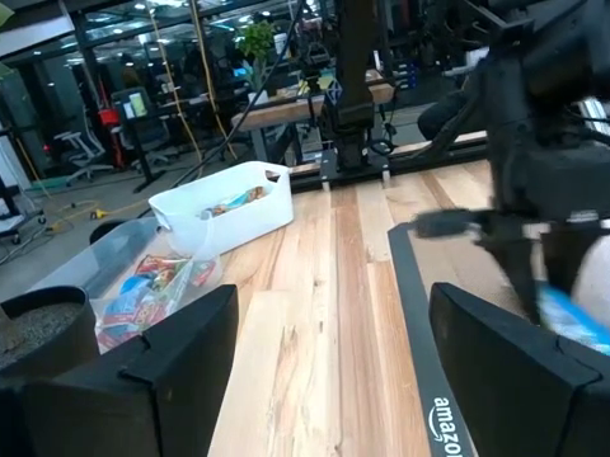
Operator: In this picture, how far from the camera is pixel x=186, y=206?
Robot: Roughly 24.9 in
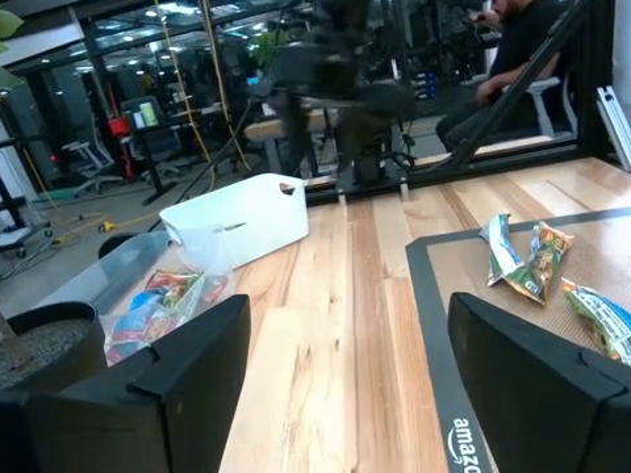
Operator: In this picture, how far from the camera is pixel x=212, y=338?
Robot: Roughly 3.1 in
